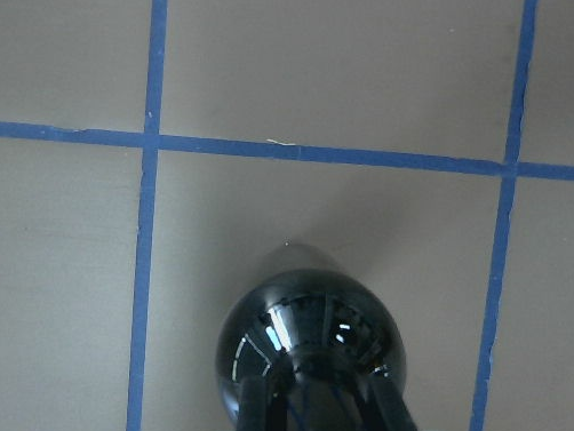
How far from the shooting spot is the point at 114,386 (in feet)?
1.192

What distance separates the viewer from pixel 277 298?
194 mm

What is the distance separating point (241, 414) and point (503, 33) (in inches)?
12.37

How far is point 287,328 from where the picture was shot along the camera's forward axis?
186 mm

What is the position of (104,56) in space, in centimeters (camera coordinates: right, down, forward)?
(-11.8, -10.3, 34.2)

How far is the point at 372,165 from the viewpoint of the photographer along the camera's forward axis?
0.355 meters

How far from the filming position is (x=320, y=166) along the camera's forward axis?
35.4cm

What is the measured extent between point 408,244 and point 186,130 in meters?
0.167

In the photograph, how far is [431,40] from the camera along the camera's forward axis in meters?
0.349

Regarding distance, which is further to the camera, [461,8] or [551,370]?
[551,370]

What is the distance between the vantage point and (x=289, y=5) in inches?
13.50

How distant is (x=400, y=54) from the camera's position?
13.73 inches

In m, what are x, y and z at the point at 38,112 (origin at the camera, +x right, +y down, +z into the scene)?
(-0.163, -0.067, 0.344)

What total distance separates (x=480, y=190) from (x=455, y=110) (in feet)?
0.185

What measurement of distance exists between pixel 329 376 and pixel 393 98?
0.239 meters

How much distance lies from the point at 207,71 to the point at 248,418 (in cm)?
26.1

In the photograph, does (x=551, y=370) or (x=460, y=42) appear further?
(x=551, y=370)

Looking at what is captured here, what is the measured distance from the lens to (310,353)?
6.83 inches

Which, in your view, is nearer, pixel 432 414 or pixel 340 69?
pixel 340 69

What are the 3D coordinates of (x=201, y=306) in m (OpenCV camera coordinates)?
(-0.058, 0.063, 0.360)

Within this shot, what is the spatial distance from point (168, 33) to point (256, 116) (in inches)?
3.04
